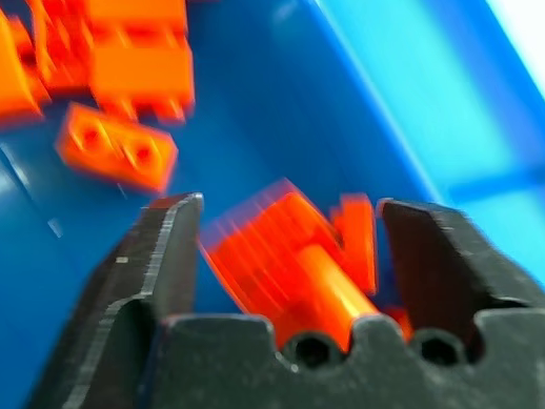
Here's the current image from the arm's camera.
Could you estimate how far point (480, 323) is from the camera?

0.059 meters or so.

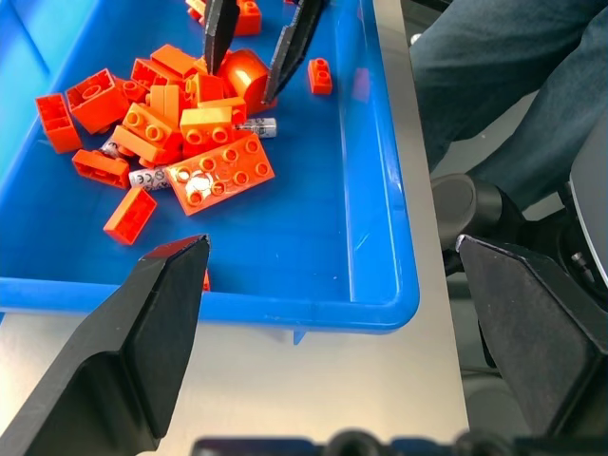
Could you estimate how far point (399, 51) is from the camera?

0.323 meters or so.

